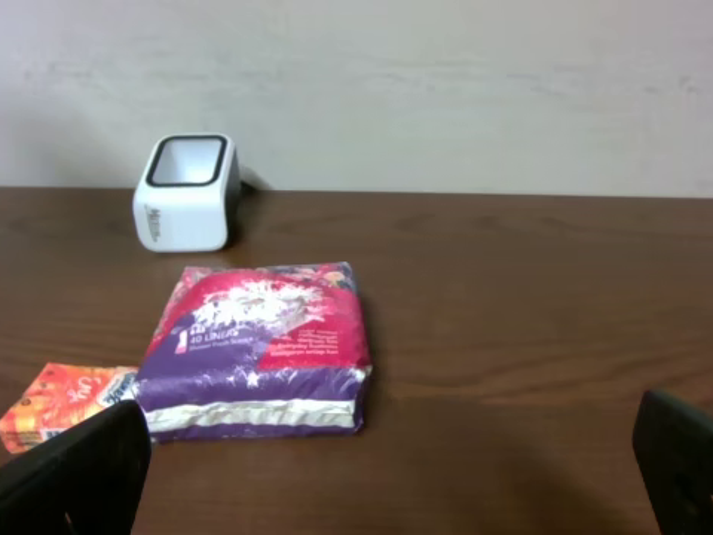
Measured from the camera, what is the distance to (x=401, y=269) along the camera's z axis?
45.2 centimetres

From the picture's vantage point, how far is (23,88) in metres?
0.592

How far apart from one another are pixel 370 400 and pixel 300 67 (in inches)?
15.49

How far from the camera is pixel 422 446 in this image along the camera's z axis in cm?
28.3

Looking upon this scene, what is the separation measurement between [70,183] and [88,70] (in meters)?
0.157

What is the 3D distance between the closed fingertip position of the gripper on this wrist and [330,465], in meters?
0.198

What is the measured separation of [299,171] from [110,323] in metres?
0.297

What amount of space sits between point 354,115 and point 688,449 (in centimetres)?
53.6

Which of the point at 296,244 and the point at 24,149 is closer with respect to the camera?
the point at 296,244

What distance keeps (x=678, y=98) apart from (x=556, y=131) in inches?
5.31

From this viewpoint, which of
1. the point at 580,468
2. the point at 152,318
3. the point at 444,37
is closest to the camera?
the point at 580,468

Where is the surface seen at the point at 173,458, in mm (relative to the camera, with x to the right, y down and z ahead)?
(-106, 111, 286)

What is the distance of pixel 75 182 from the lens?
651 mm

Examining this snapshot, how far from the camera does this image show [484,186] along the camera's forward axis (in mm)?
595

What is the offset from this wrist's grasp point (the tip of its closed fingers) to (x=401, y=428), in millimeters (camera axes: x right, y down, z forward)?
(23, 65, 200)

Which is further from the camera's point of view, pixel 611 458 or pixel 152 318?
pixel 152 318

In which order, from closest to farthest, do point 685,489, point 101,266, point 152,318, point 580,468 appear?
point 685,489, point 580,468, point 152,318, point 101,266

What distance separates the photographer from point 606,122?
0.539 metres

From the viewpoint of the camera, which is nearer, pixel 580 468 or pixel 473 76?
pixel 580 468

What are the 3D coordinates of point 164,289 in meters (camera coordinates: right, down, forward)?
(-0.171, 0.019, 0.439)

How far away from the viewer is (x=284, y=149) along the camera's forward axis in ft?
1.958

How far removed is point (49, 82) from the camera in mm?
584

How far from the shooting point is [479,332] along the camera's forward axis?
1.213 feet

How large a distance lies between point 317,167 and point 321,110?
7.0 centimetres

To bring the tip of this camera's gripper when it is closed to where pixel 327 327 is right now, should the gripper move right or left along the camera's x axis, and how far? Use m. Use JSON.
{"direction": "left", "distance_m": 0.022}

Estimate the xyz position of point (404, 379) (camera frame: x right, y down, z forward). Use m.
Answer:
(0.034, 0.077, 0.330)

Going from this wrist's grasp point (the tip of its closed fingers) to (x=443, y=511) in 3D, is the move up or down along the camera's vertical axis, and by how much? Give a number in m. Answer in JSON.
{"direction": "down", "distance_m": 0.093}
